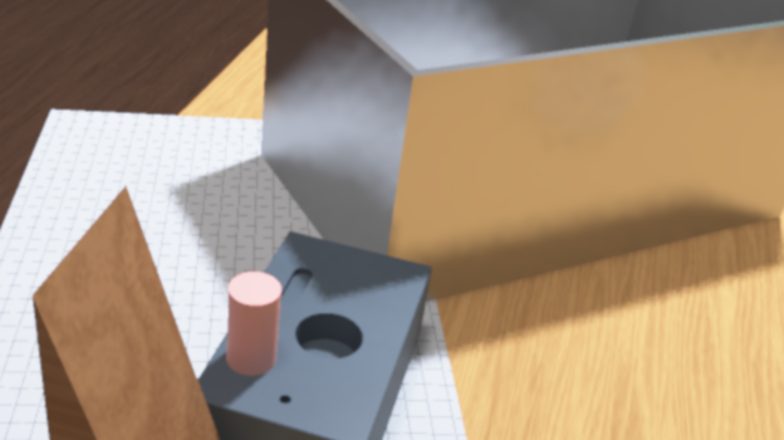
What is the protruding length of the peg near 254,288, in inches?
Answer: 1.5 inches
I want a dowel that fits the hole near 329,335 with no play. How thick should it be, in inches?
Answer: 1.2 inches
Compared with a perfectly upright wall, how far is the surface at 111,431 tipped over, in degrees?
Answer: 18 degrees
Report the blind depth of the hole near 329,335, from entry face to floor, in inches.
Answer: 0.6 inches
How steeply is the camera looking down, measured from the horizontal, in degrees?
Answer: 34 degrees
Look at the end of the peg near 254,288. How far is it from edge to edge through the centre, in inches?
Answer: 0.8 inches
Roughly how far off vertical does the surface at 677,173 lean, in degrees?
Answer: 0 degrees
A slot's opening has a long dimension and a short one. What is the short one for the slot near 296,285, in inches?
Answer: 0.4 inches
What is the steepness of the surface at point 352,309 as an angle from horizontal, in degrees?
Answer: 1 degree
